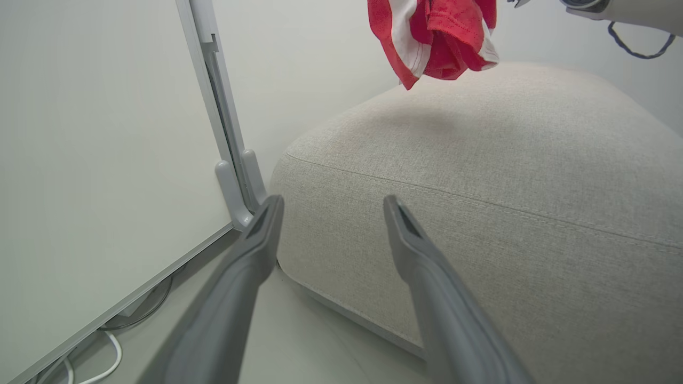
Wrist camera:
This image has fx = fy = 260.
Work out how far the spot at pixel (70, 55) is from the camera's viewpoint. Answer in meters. 0.344 m.
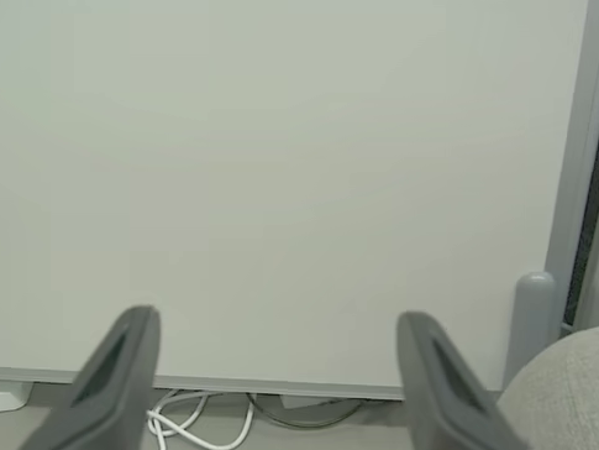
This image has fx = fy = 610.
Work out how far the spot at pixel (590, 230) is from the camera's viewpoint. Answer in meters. 0.634 m.
